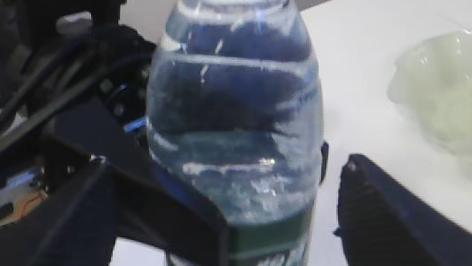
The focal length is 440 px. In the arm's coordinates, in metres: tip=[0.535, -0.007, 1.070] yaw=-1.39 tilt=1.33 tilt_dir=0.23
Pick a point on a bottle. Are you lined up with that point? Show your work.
Bottle: at (236, 101)
Going straight down, the gripper lands at: (237, 214)
Error right in the picture ≈ 0.005 m
Error up in the picture ≈ 0.017 m
Picture right, in the arm's axes = (cos(yaw), sin(yaw)) = (cos(-1.39), sin(-1.39)) = (0.180, -0.984)
Picture up, in the arm's axes = (-sin(yaw), cos(yaw)) = (0.984, 0.180)
Move = error right × picture right + error up × picture up = 0.005 × (0.180, -0.984) + 0.017 × (0.984, 0.180) = (0.018, -0.002) m
New position = tip + move = (0.535, -0.007) + (0.018, -0.002) = (0.553, -0.009) m
Length of the move = √(0.018² + (-0.002)²) = 0.018 m
Lined up (within 0.02 m)? 0.018 < 0.02, so yes
